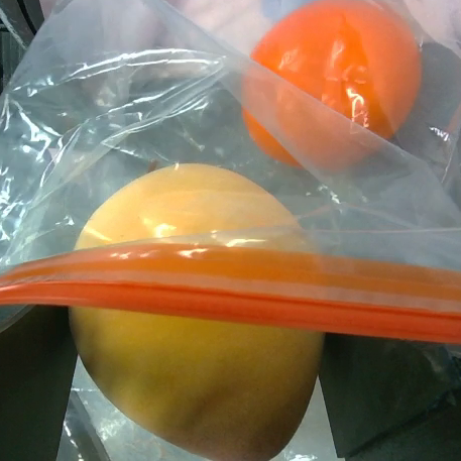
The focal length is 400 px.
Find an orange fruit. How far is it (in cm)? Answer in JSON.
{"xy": [343, 47], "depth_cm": 18.5}
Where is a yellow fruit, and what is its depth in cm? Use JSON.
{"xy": [222, 389], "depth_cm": 10.0}
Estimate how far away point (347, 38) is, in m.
0.19
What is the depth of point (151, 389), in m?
0.10
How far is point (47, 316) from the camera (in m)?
0.11
